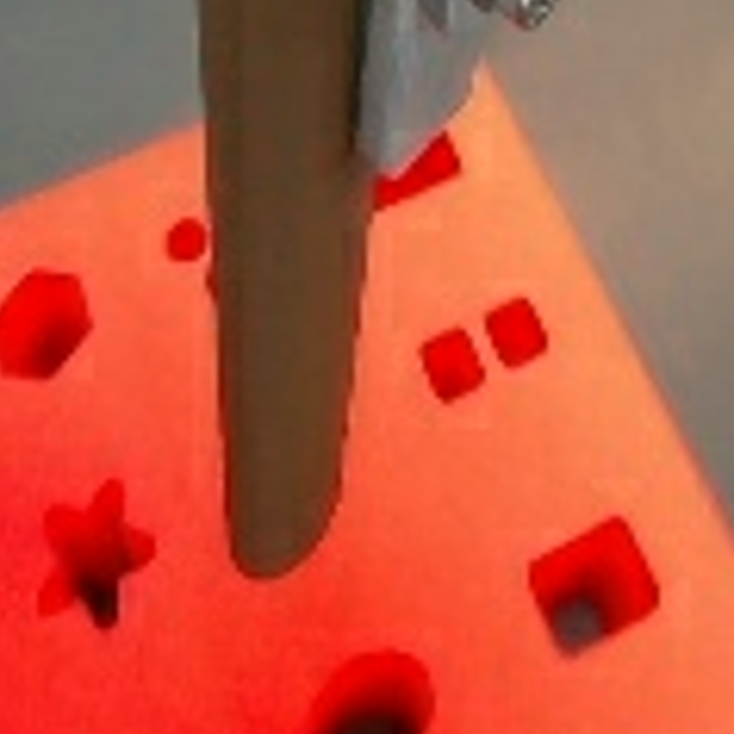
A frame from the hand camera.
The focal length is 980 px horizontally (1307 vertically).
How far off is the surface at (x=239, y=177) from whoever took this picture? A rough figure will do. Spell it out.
five inches
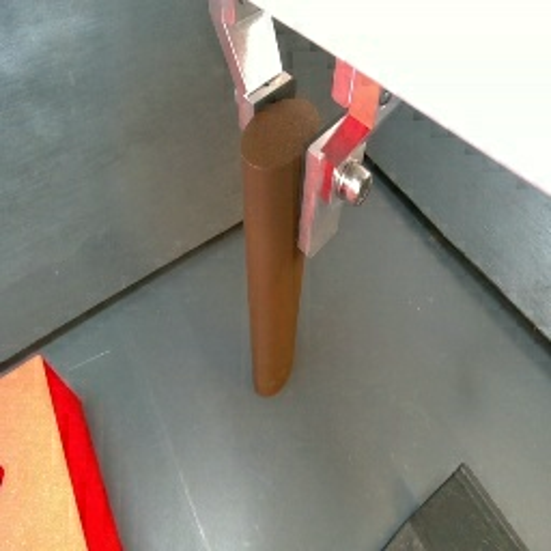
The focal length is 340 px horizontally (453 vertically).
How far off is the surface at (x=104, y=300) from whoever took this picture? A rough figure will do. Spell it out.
ten inches
